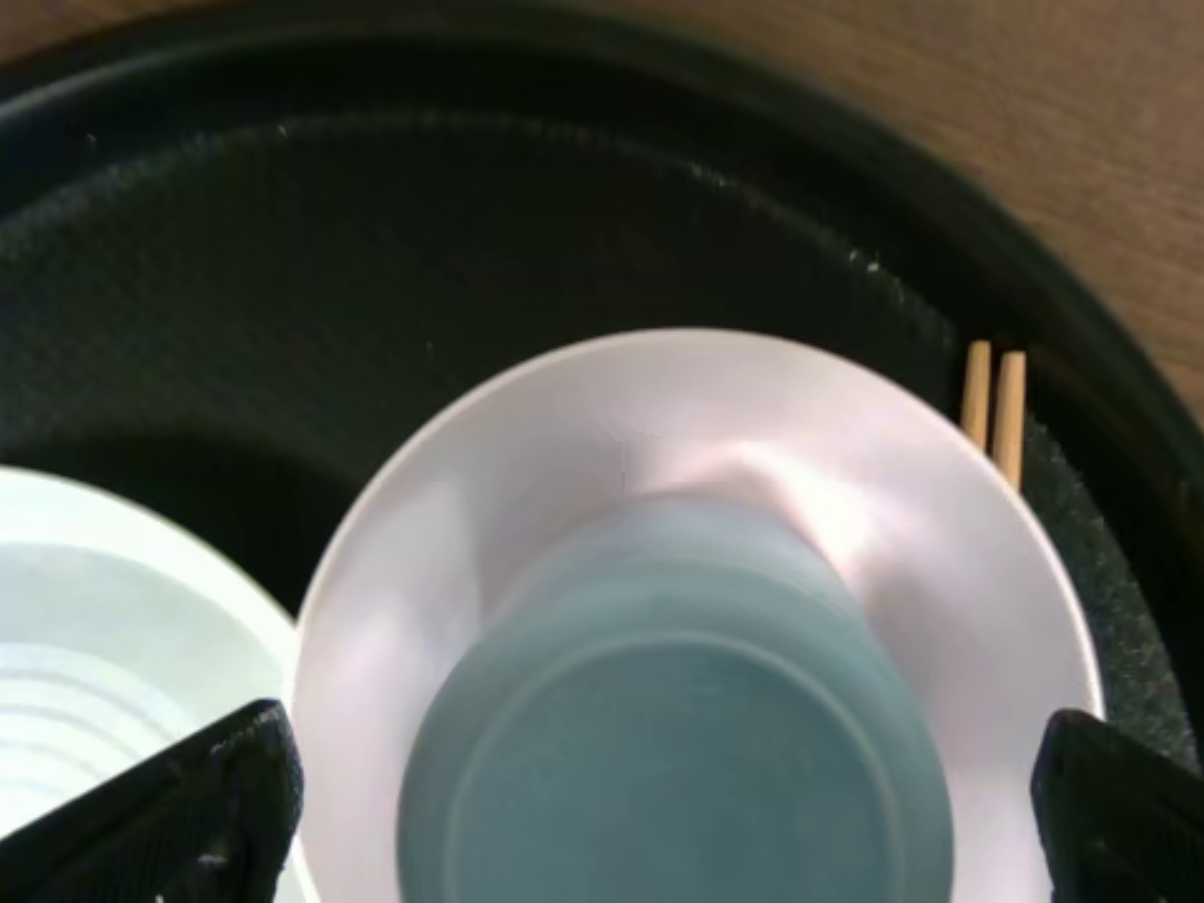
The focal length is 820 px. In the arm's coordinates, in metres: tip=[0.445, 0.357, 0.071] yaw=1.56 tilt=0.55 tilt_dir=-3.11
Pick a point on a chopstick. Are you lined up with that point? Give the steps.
Chopstick: at (1009, 422)
Where the gripper would land: (653, 747)
Offset right in the image ≈ 0.066 m
Offset up in the image ≈ 0.049 m
Image right, in the arm's axes = (cos(yaw), sin(yaw)) = (cos(1.56), sin(1.56)) = (0.011, 1.000)
Image up, in the arm's axes = (-sin(yaw), cos(yaw)) = (-1.000, 0.011)
Move = offset right · image right + offset up · image up = 0.066 · (0.011, 1.000) + 0.049 · (-1.000, 0.011) = (-0.048, 0.067) m
New position = tip + move = (0.445, 0.357) + (-0.048, 0.067) = (0.397, 0.424) m
Distance to move = √((-0.048)² + 0.067²) = 0.082 m
Lined up (within 0.02 m)? 0.082 ≥ 0.02, so no
